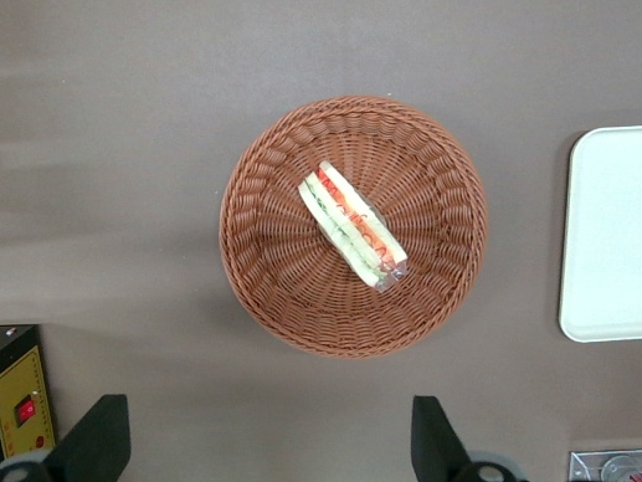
Query: Give the depth of point (178, 149) relative to the camera. Use cm.
Result: 55 centimeters.
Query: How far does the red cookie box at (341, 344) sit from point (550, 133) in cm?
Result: Not found.
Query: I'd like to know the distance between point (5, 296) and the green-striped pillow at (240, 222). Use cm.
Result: Green-striped pillow not found.
Query: distance between point (317, 307) and the sandwich at (353, 226) in cm?
Result: 14 centimeters.
